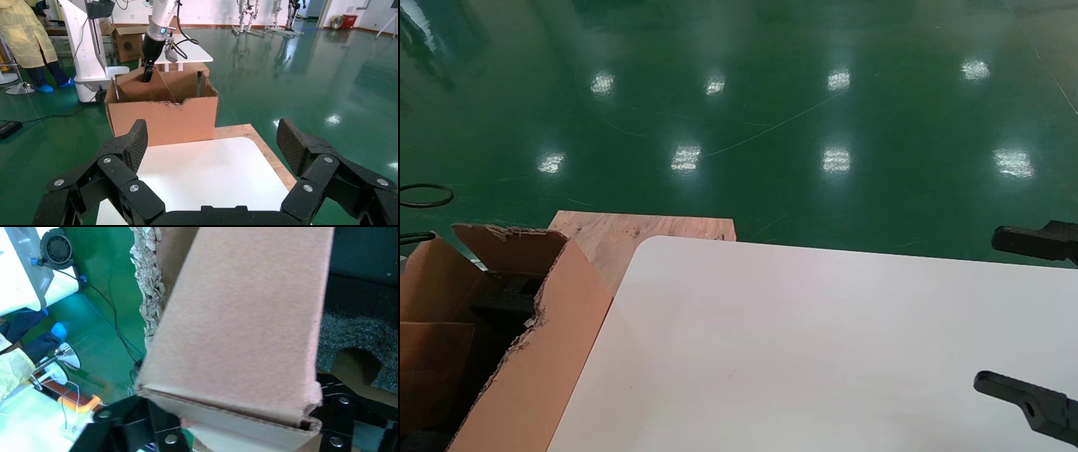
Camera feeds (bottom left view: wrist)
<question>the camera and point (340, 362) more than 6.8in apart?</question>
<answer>yes</answer>
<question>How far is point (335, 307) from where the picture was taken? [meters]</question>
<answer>approx. 0.284m</answer>
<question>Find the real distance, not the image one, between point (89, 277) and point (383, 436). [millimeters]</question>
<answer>approx. 1851mm</answer>
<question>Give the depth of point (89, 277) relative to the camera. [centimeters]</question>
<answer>approx. 175.3cm</answer>
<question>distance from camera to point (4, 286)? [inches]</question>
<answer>approx. 62.2in</answer>
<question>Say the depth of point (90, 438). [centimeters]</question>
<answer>approx. 10.2cm</answer>
